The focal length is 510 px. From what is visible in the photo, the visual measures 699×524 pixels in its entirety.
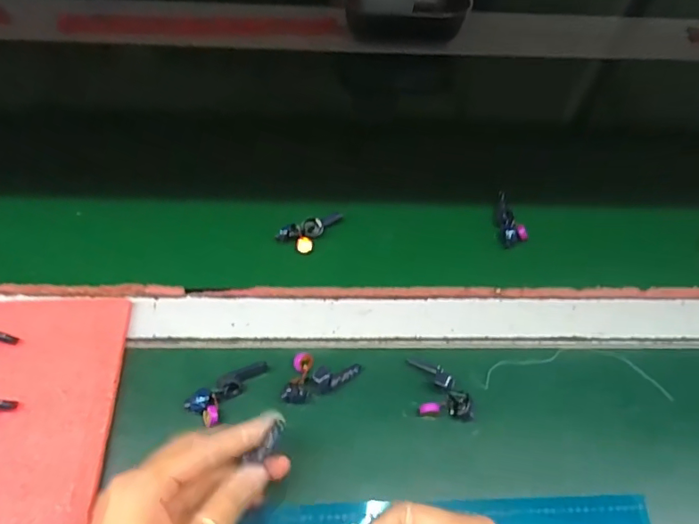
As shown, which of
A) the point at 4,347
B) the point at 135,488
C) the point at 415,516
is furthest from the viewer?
the point at 4,347

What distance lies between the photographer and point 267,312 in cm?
36.6

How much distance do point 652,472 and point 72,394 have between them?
36.2 cm

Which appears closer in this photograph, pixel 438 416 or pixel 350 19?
pixel 438 416

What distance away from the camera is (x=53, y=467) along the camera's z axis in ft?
0.963

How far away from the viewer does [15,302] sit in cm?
35.5

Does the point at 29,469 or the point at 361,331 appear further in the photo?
the point at 361,331

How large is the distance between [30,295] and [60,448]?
4.94 inches

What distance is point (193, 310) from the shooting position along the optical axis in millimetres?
364

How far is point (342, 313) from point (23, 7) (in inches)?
19.62

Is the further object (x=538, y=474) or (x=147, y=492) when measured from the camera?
(x=538, y=474)

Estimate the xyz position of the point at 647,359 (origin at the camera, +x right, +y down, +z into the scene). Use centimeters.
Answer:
(21.1, 6.9, 36.7)

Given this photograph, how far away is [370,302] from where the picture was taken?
378 millimetres

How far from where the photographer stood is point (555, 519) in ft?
1.001

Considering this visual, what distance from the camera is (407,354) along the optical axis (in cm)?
35.5

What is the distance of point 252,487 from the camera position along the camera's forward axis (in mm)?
257

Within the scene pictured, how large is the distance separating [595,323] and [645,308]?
1.77 inches

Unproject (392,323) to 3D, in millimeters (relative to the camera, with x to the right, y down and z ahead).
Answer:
(31, 45, 369)

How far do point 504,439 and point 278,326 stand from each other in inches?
6.57

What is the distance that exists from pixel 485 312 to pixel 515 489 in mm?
121

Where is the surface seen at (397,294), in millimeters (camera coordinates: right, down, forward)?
(36, 24, 385)

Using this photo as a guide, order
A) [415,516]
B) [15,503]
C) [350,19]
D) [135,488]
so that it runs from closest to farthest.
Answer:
[135,488]
[415,516]
[15,503]
[350,19]

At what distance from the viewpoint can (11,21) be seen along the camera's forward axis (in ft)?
1.828
